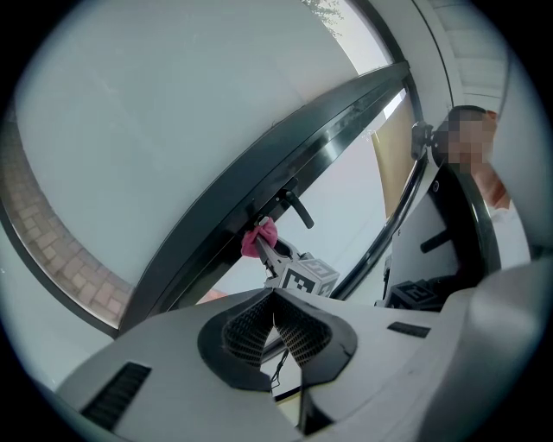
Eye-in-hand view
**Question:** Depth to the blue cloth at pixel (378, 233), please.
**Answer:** not in this picture

**Question:** In this picture, how far from the camera is the pink cloth at pixel (270, 230)?
**Answer:** about 30.3 cm

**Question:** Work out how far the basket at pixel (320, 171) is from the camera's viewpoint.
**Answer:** no basket visible

**Question:** From the camera, how far is the point at (276, 201)?
**Answer:** about 32.4 cm

